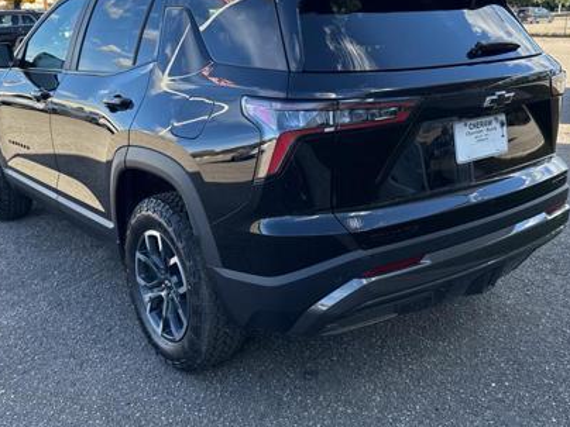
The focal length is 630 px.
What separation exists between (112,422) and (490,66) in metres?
2.17

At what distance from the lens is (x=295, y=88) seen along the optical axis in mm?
2188

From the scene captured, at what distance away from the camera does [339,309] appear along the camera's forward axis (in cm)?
232

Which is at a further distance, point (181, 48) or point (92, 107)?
point (92, 107)

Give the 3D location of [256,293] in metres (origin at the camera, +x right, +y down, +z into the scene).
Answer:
(-0.11, 0.30, 2.40)

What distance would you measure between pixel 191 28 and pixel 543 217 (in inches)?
71.4

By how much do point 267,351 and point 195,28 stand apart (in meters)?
1.59

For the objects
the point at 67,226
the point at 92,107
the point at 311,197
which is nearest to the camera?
the point at 311,197

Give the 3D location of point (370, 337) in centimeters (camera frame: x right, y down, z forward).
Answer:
(43, 63, 324)

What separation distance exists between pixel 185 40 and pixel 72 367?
166 cm

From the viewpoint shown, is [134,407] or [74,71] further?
[74,71]

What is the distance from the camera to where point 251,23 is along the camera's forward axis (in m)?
2.41

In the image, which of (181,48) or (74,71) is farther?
(74,71)

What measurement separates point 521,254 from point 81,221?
243 centimetres

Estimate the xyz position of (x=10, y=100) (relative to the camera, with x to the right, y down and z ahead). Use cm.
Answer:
(-189, -78, 432)

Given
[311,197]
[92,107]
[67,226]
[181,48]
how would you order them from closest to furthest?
1. [311,197]
2. [181,48]
3. [92,107]
4. [67,226]

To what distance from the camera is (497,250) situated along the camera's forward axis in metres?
2.67

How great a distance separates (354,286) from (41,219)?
3649 millimetres

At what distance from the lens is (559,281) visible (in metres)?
3.78

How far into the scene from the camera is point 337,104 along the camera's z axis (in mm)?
2159

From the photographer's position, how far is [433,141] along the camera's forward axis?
2.40 metres

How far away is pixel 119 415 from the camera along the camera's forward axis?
109 inches

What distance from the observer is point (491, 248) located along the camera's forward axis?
8.66 feet
